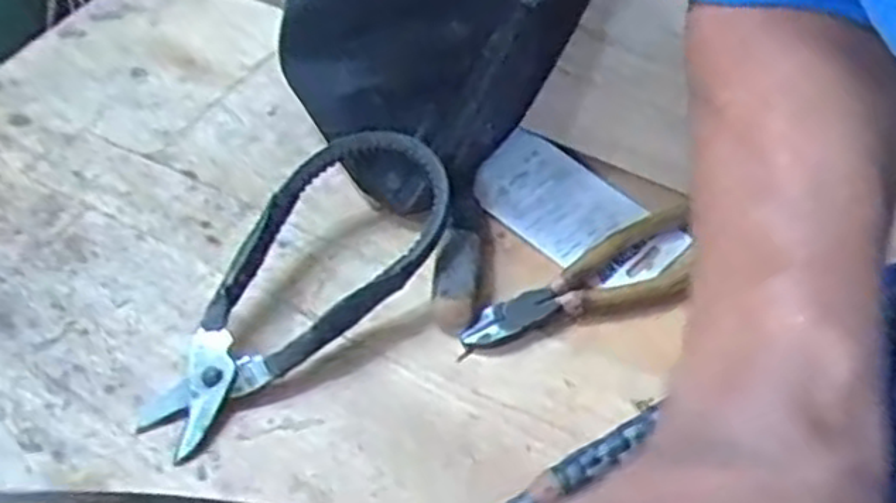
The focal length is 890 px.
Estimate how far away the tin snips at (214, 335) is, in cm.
49.6
